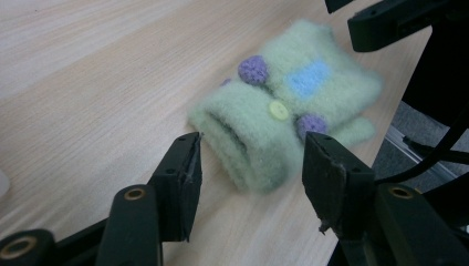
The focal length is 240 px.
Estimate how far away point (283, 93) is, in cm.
13.3
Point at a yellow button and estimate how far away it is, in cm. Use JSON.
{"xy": [279, 112], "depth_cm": 12.9}
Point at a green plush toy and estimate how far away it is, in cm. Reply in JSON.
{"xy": [302, 91], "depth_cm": 13.4}
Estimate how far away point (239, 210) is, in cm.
13.5
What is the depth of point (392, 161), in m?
1.020
